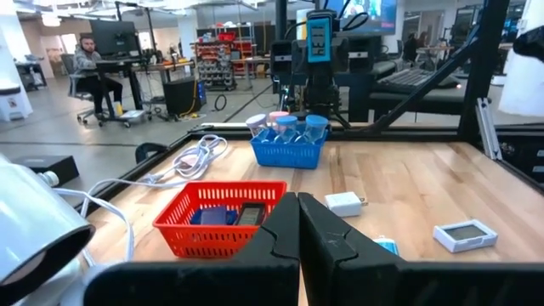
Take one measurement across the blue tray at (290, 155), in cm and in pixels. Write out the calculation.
Real span: about 14.0 cm
Edges: (253, 149), (320, 150)
Span in the image = sqrt((320 - 253)^2 + (150 - 149)^2) = 67 px
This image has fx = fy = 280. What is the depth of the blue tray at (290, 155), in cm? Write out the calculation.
Depth = focal length * real span / span in the image = 280 * 14.0 / 67 = 58.5 cm
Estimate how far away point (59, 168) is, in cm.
242.8
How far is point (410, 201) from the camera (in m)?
0.44
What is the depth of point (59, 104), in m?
5.27
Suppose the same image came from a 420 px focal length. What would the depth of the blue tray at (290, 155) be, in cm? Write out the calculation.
Depth = focal length * real span / span in the image = 420 * 14.0 / 67 = 87.8 cm
